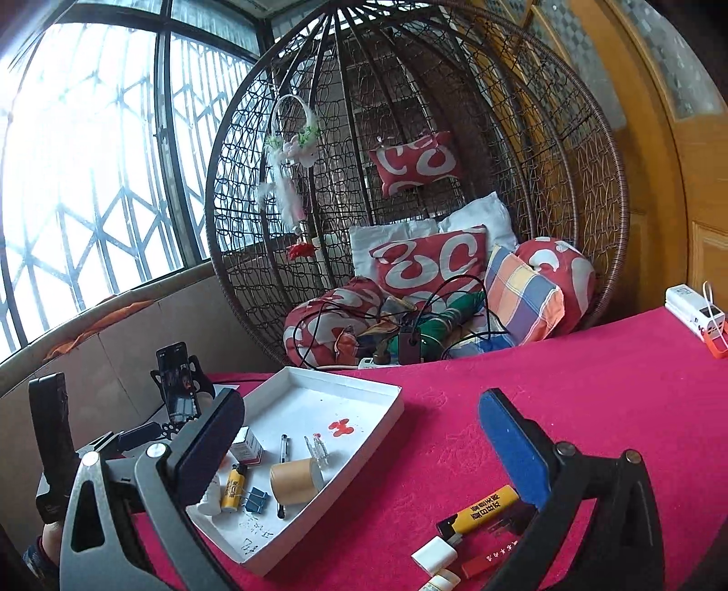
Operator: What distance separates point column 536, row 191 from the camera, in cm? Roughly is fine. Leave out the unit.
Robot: 68
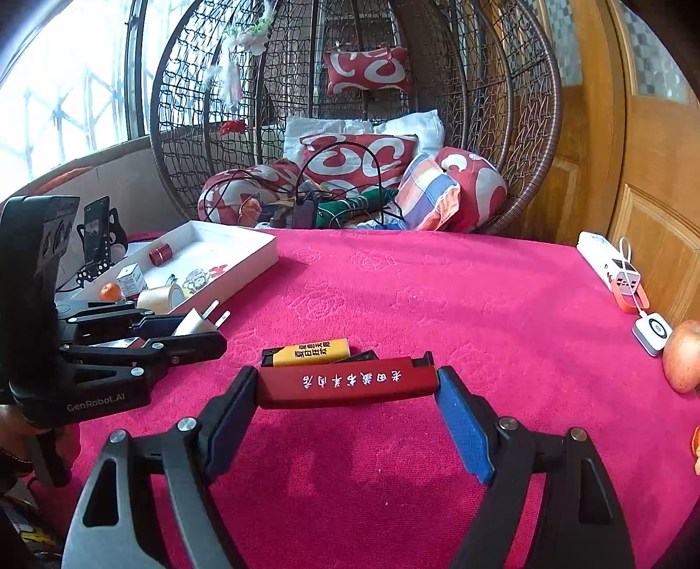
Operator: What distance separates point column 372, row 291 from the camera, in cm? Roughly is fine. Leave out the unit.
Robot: 31
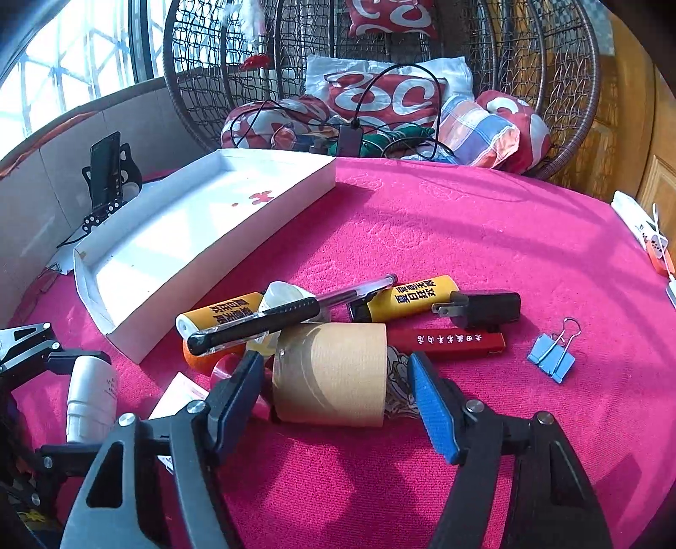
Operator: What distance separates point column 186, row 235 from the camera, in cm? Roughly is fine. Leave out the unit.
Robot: 27
